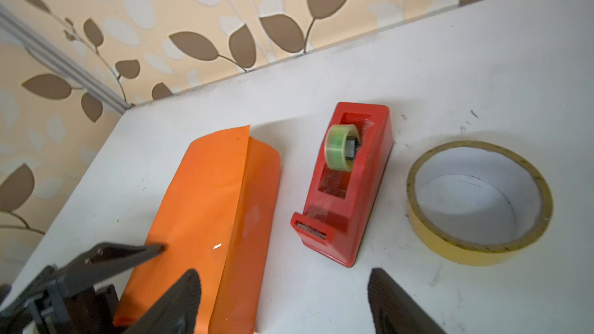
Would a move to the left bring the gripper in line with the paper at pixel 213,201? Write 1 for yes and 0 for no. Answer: 1
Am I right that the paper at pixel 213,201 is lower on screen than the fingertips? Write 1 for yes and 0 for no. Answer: 0
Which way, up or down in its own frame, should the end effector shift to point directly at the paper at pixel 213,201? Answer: down
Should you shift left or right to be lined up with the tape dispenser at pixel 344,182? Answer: right
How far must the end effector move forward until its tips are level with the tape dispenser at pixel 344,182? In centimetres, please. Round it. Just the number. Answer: 13
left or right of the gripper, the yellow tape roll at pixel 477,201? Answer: right
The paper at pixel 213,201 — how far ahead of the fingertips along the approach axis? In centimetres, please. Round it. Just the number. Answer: 14
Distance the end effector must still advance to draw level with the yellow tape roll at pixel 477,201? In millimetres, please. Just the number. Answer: 106
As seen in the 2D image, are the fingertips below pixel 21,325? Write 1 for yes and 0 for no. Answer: 0
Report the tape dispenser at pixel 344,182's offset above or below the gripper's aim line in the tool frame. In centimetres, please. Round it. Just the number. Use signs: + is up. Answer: -4
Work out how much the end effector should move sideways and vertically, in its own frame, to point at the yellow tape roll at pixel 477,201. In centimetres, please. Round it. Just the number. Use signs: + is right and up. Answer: 19, -4
